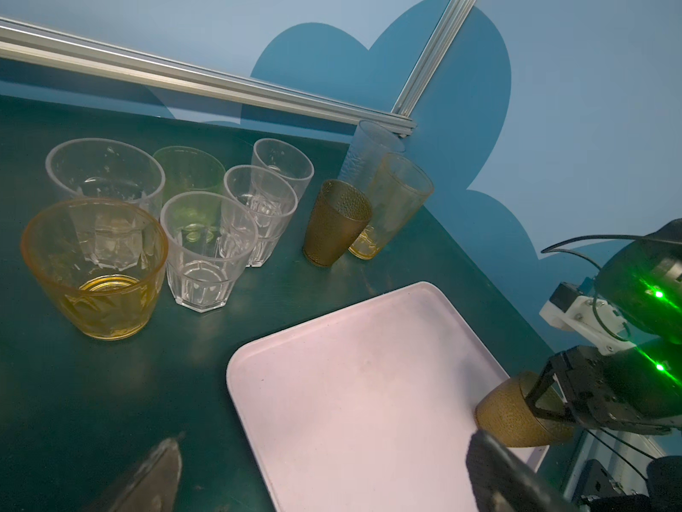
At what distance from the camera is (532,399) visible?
32.0 centimetres

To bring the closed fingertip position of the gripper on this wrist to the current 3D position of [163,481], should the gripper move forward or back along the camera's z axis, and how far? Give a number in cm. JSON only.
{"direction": "back", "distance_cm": 1.7}

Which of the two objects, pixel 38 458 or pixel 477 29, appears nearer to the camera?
pixel 38 458

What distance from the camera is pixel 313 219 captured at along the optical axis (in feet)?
1.24

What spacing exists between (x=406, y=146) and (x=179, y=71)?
0.56 m

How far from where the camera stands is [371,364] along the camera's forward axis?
1.133 ft

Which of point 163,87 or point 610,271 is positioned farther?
point 163,87

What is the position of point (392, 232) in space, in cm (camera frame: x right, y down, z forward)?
(7.5, -3.0, 43.8)

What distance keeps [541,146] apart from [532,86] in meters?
0.11

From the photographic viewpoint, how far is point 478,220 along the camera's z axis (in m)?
0.68

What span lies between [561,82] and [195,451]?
2.519ft

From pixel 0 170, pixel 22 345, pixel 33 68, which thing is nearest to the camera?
pixel 22 345

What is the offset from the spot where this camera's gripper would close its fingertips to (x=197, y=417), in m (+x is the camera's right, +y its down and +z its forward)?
(-0.115, 0.071, 0.134)

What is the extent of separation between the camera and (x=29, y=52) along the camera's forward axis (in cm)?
31.1

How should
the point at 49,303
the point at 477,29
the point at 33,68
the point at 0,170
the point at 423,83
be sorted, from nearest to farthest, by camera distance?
the point at 49,303
the point at 0,170
the point at 33,68
the point at 477,29
the point at 423,83

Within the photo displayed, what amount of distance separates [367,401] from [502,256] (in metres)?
0.49

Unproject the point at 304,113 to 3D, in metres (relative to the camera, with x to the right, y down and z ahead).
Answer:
(-0.073, -0.259, 0.572)

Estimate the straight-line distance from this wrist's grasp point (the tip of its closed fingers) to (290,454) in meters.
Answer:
0.19

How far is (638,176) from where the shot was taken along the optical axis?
508 millimetres

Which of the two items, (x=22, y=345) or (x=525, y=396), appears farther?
(x=525, y=396)

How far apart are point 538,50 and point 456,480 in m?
0.70

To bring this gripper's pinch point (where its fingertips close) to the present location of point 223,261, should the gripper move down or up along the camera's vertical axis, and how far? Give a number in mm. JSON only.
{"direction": "up", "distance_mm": 51}

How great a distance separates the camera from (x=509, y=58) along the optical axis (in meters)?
0.62

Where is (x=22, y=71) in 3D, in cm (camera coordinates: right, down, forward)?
(-38.8, -21.1, 33.6)

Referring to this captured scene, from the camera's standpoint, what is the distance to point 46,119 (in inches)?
13.25

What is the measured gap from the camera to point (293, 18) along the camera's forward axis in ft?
1.64

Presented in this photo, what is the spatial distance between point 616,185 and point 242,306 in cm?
63.7
